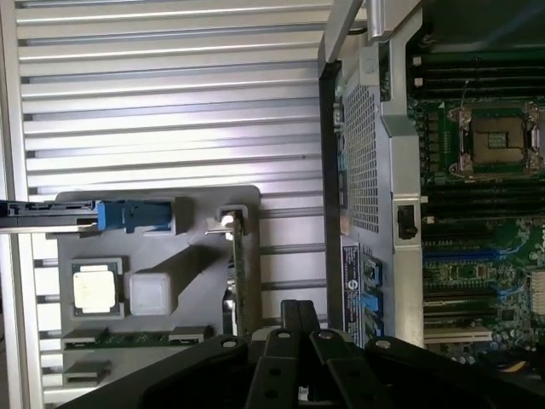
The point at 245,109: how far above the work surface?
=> 0.0 inches
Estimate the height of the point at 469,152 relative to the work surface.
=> 1.0 inches
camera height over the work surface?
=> 14.3 inches
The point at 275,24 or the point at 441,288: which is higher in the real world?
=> the point at 441,288
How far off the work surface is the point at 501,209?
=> 1.0 inches
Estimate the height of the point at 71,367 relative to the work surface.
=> 0.9 inches
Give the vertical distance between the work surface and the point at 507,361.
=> 1.8 inches
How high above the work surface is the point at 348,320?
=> 0.7 inches
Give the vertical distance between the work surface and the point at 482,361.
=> 1.1 inches
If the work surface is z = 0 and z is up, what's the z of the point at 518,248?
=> 0.9 inches
